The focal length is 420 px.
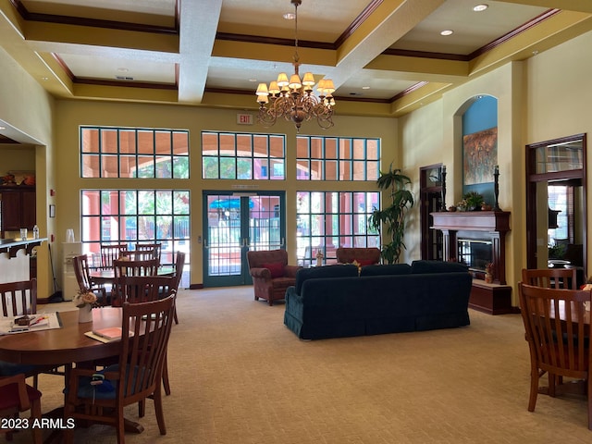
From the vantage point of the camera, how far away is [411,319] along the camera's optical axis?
572 centimetres

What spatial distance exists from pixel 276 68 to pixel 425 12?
2629 millimetres

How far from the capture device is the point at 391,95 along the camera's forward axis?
382 inches

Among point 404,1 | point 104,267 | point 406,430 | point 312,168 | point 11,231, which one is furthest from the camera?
point 312,168

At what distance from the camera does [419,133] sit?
9648mm

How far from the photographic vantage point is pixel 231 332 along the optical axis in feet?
19.0

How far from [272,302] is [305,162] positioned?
12.6 feet

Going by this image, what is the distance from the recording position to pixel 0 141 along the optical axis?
7.91m

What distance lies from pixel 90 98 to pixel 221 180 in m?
3.04

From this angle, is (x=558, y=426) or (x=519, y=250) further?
(x=519, y=250)

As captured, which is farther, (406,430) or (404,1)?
(404,1)

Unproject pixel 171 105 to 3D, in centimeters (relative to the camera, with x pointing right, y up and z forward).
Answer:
(-265, 247, 902)

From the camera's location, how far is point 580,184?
8648mm

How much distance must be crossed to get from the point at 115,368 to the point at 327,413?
1.68 metres

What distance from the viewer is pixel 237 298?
815cm

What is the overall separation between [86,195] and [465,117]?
25.6 ft

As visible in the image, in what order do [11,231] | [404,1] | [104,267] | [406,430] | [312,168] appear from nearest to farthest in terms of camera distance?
[406,430] < [404,1] < [104,267] < [11,231] < [312,168]

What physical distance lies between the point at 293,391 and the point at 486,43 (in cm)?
610

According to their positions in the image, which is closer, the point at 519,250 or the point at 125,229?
the point at 519,250

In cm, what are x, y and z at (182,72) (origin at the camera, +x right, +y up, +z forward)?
(-184, 243, 688)

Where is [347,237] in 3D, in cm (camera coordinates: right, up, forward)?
(125, -37, 1034)

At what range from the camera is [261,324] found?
621 cm

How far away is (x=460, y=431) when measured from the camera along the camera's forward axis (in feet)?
10.3
